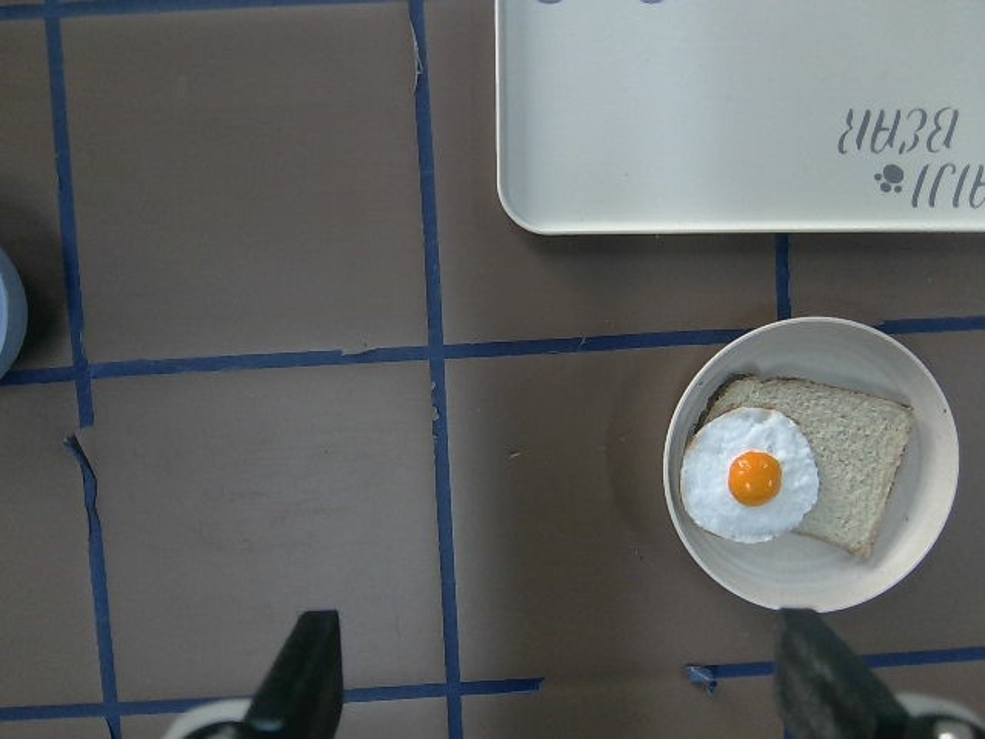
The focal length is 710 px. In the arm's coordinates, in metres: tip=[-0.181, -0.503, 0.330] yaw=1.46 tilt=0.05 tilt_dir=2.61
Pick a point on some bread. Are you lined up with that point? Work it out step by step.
Bread: pixel (856, 431)
Where the gripper would land: (505, 426)
Error right in the image ≈ 0.237 m
Error up in the image ≈ -0.005 m
Image right, in the arm's axes = (cos(yaw), sin(yaw)) = (cos(1.46), sin(1.46)) = (0.111, 0.994)
Image up, in the arm's axes = (-sin(yaw), cos(yaw)) = (-0.994, 0.111)
Move = error right × image right + error up × image up = 0.237 × (0.111, 0.994) + (-0.005) × (-0.994, 0.111) = (0.031, 0.235) m
Target = tip + move = (-0.181, -0.503) + (0.031, 0.235) = (-0.150, -0.268) m
Length of the move = √(0.031² + 0.235²) = 0.237 m
Lined up (within 0.02 m)? 0.237 ≥ 0.02, so no
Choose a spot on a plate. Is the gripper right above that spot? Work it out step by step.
Plate: pixel (794, 570)
Where the gripper would land: (505, 426)
Error right in the image ≈ 0.201 m
Error up in the image ≈ -0.102 m
Image right, in the arm's axes = (cos(yaw), sin(yaw)) = (cos(1.46), sin(1.46)) = (0.111, 0.994)
Image up, in the arm's axes = (-sin(yaw), cos(yaw)) = (-0.994, 0.111)
Move = error right × image right + error up × image up = 0.201 × (0.111, 0.994) + (-0.102) × (-0.994, 0.111) = (0.124, 0.188) m
Target = tip + move = (-0.181, -0.503) + (0.124, 0.188) = (-0.057, -0.315) m
Length of the move = √(0.124² + 0.188²) = 0.225 m
Lined up (within 0.02 m)? 0.225 ≥ 0.02, so no
